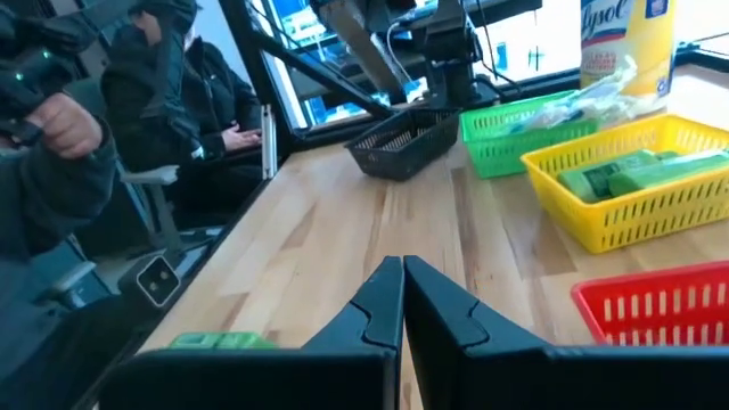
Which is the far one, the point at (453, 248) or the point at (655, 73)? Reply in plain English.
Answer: That would be the point at (655, 73).
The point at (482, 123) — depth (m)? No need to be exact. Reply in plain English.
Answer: It's roughly 0.52 m from the lens.
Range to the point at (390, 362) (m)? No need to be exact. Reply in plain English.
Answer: Its depth is about 0.04 m.
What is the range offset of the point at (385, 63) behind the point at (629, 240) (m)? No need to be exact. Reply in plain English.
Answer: 0.10 m, approximately.
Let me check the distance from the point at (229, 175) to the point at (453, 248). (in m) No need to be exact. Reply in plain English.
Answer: Looks like 0.66 m.
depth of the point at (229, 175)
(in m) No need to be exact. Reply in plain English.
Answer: The depth is 0.87 m.
